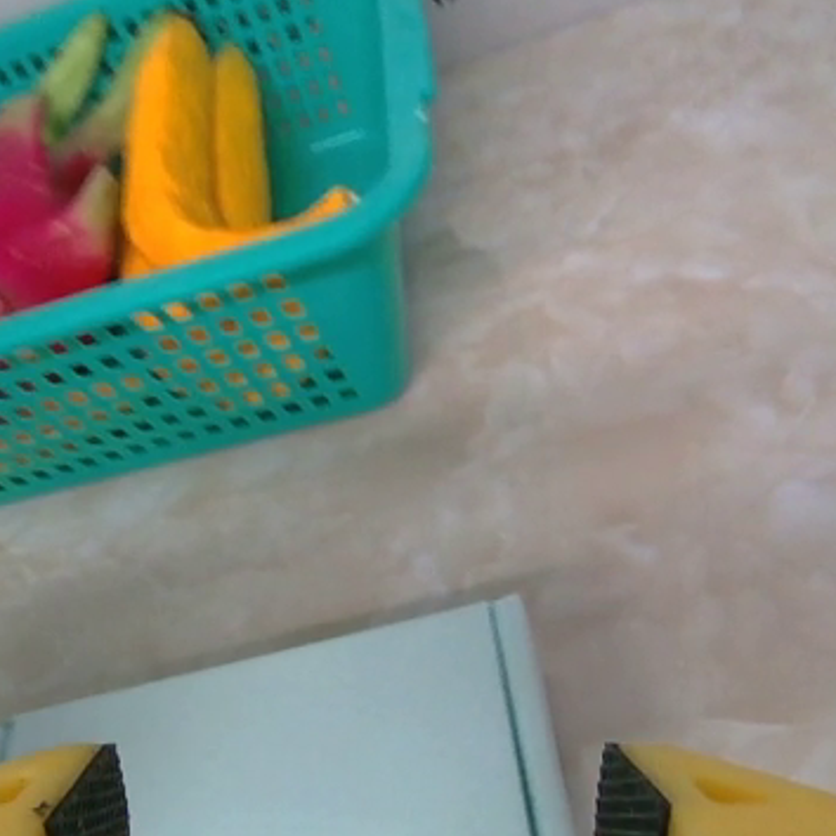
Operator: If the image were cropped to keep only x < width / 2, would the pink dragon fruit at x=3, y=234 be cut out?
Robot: no
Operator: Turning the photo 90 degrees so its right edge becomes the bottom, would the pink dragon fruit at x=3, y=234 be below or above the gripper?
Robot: above
